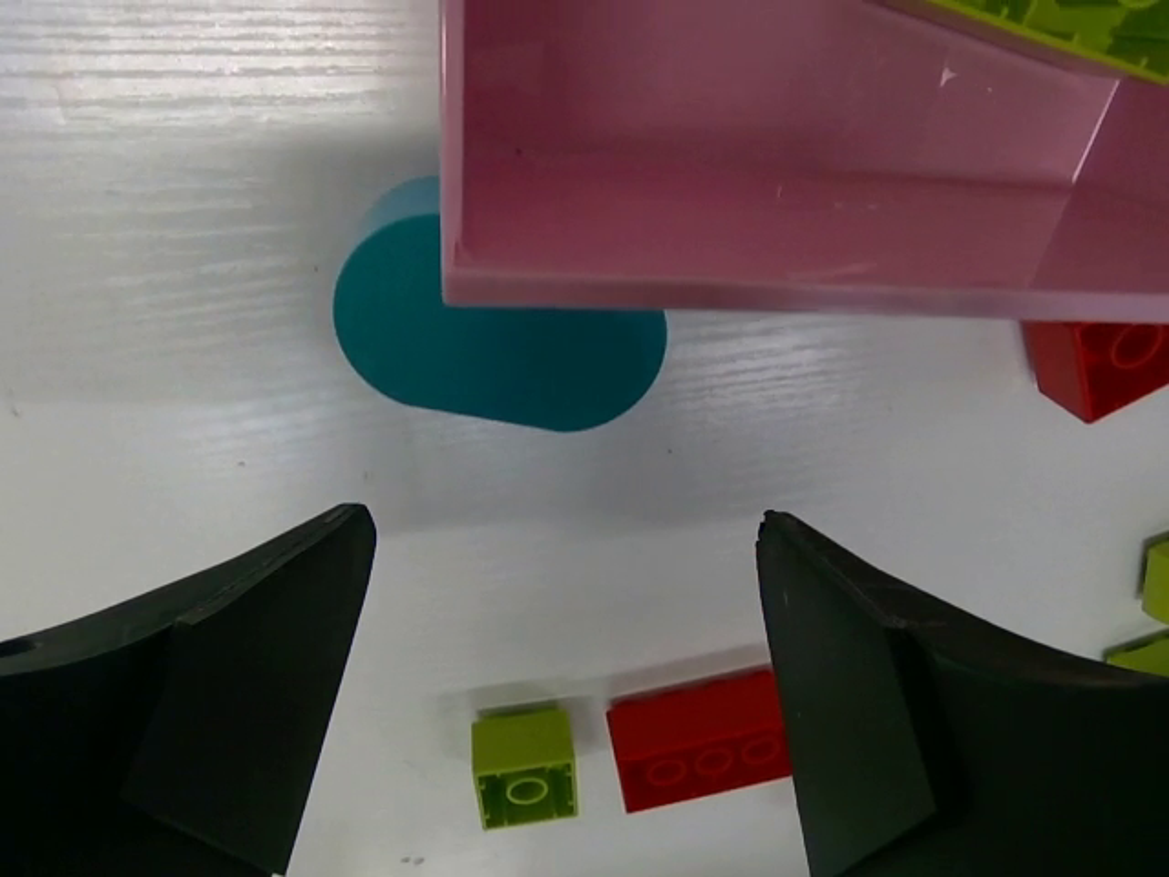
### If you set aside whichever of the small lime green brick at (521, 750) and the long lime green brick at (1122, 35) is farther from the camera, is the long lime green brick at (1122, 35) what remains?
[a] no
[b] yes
b

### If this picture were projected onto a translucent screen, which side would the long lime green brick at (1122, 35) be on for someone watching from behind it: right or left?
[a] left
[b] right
a

